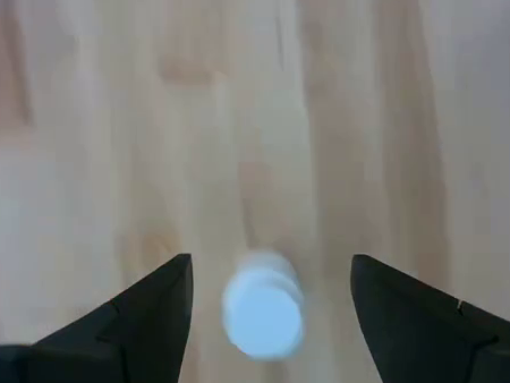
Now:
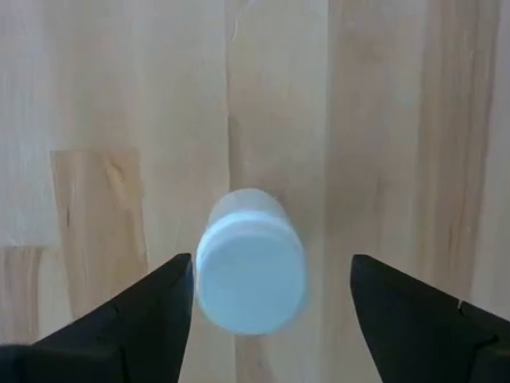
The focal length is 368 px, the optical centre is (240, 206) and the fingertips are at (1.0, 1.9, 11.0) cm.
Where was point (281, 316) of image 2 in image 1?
[287, 339]
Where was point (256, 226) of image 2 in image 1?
[266, 275]
